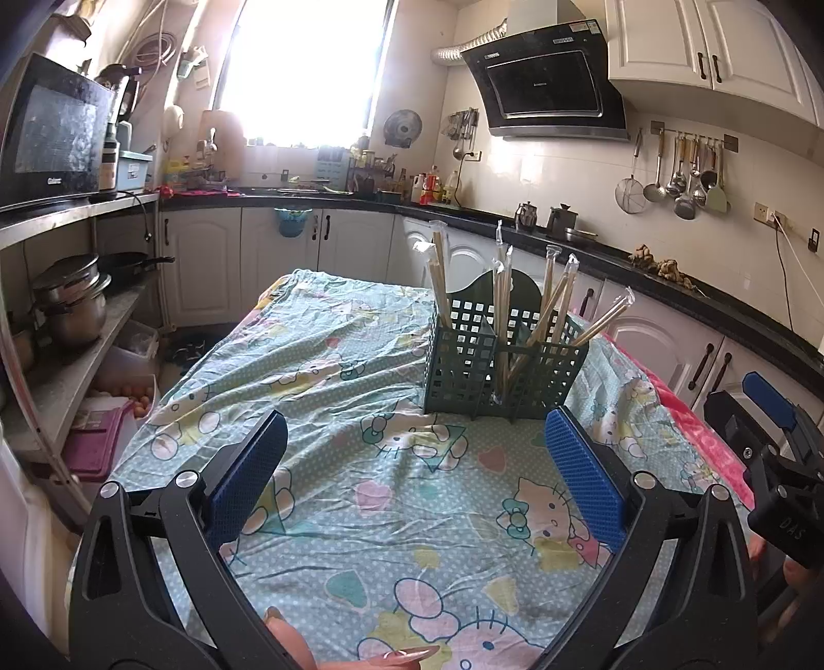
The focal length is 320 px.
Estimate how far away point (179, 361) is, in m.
1.168
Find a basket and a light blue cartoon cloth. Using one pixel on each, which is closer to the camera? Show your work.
Basket: at (462, 354), depth ≈ 32.2 cm
Light blue cartoon cloth: at (399, 526), depth ≈ 20.8 cm
Depths: 20.8 < 32.2
Closer to the camera: light blue cartoon cloth
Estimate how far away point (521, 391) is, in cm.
34.3
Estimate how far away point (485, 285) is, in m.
0.367
